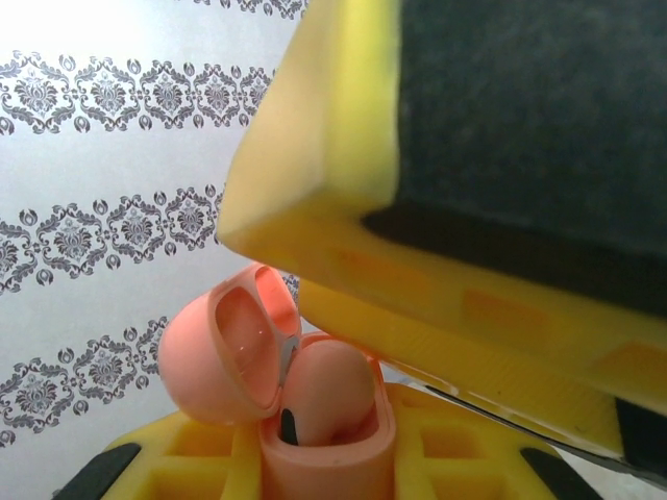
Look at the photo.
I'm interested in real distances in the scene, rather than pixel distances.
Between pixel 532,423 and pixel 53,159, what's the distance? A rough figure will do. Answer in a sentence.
A string stretched from pixel 532,423 to pixel 53,159 would measure 43 cm.
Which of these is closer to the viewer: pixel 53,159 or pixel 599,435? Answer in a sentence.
Comparing pixel 53,159 and pixel 599,435, the smaller distance from the camera belongs to pixel 599,435.
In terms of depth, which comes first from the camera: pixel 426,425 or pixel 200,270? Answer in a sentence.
Between pixel 200,270 and pixel 426,425, the nearer to the camera turns out to be pixel 426,425.
